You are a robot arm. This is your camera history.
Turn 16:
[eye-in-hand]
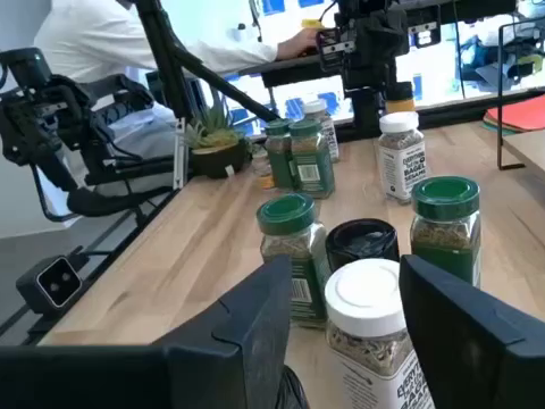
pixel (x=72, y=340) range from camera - 0.38 meters.
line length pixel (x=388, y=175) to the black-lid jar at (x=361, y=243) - 0.26 meters.
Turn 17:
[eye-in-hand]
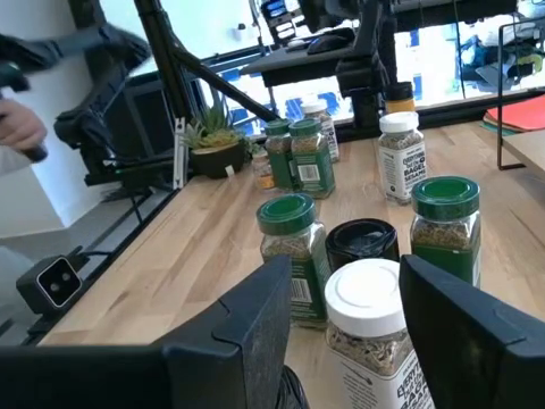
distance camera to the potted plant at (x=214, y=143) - 0.68 meters.
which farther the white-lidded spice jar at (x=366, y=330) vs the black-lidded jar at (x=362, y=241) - The black-lidded jar.
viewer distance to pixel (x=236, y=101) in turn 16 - 0.74 meters.
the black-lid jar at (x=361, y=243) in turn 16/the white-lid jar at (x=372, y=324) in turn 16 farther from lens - The black-lid jar.
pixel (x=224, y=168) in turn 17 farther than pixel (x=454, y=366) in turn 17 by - 0.62 meters.
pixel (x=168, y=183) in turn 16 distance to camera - 0.78 meters.
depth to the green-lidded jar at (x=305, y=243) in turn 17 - 0.26 meters.
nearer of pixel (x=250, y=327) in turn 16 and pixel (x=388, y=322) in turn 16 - Pixel (x=250, y=327) in turn 16.
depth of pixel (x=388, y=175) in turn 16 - 0.45 meters.
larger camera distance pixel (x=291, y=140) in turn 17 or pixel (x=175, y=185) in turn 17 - Pixel (x=175, y=185) in turn 17.
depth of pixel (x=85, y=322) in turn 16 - 0.40 meters.
